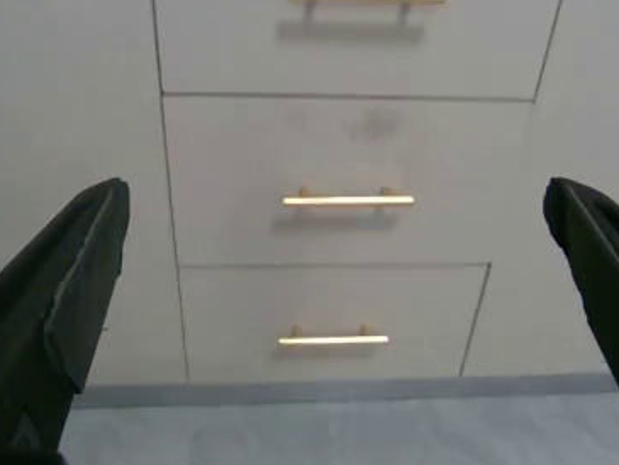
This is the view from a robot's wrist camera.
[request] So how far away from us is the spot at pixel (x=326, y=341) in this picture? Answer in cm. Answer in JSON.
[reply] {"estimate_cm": 75.8}
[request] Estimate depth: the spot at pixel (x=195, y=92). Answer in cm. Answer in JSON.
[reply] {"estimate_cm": 55.1}
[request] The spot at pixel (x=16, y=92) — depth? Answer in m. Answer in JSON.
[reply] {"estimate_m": 0.535}
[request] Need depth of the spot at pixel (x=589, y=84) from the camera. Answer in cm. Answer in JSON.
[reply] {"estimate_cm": 59.2}
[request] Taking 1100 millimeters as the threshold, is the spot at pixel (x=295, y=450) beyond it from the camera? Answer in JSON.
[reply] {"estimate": false}
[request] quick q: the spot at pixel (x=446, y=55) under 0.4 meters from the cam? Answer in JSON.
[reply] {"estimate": false}
